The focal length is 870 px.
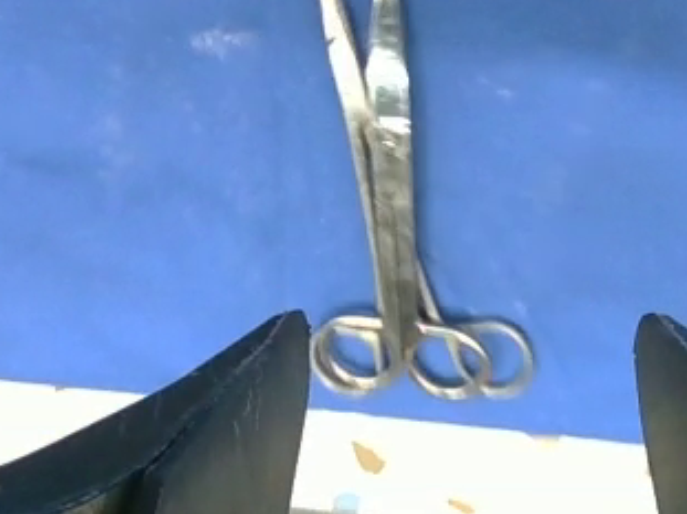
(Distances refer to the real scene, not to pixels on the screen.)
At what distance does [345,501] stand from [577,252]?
0.488ft

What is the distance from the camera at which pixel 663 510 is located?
12.4 cm

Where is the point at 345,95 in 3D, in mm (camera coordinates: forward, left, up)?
(224, -1, 41)

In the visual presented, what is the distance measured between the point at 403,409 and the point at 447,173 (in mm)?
92

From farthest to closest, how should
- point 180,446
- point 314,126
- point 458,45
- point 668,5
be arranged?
point 314,126 → point 458,45 → point 668,5 → point 180,446

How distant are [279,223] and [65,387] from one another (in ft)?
0.397

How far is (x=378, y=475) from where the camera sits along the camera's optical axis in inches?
12.51

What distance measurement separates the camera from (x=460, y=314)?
26.0 centimetres

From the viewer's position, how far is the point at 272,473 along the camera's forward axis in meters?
0.127

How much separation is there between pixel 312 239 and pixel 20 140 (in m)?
0.089

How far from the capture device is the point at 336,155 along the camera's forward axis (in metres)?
0.238

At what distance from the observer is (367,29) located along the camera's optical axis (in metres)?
0.213

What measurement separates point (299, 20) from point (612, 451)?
17.1 centimetres

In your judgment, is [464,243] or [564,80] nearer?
[564,80]

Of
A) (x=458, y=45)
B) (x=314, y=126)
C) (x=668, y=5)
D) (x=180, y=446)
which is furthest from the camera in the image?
(x=314, y=126)

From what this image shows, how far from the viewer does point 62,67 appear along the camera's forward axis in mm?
246

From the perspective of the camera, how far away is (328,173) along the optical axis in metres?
0.243

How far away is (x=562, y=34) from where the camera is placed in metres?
0.199

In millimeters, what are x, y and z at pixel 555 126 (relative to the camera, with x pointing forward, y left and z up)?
(215, -54, 33)

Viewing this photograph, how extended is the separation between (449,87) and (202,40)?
0.212 feet

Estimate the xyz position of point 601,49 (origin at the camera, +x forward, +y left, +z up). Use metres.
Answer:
(0.198, -0.061, 0.049)

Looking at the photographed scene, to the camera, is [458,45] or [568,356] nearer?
[458,45]
